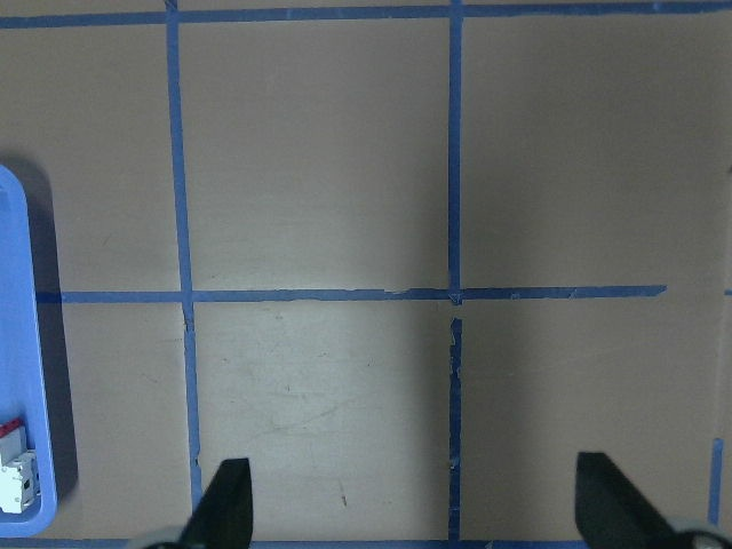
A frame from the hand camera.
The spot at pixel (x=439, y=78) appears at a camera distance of 44.2 cm.
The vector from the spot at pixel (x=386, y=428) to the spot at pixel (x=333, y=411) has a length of 5.0 cm.
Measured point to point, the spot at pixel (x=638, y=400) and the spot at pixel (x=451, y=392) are 16.9 cm apart.
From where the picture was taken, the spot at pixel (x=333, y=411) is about 48.4 cm away.
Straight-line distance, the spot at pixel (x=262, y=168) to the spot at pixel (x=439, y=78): 16.6 cm.
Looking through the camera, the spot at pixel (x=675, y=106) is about 44.3 cm away.
